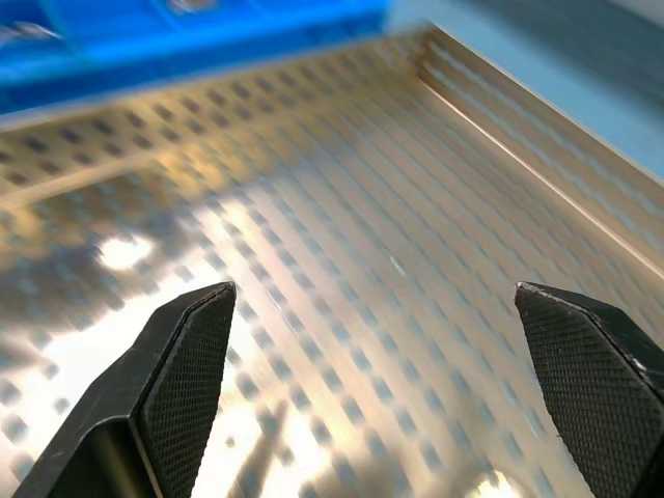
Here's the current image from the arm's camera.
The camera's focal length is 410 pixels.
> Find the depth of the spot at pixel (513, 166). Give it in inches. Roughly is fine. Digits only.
10
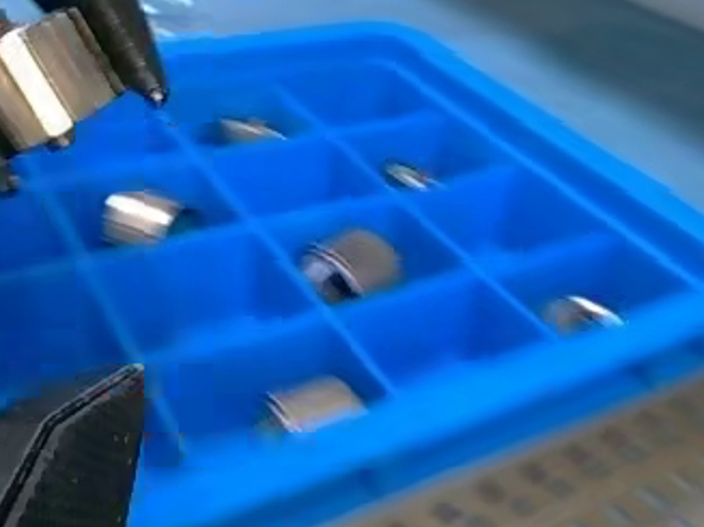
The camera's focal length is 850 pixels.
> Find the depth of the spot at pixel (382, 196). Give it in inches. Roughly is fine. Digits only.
11
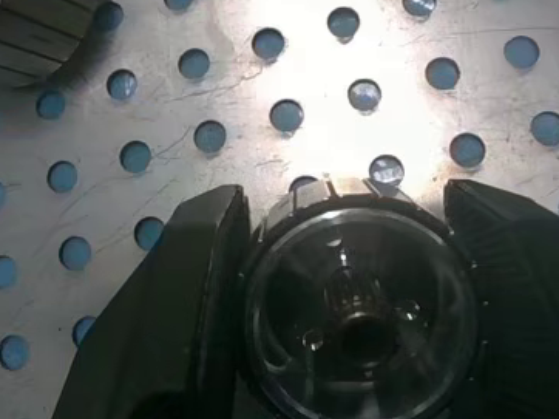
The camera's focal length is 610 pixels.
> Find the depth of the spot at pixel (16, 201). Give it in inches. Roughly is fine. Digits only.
5
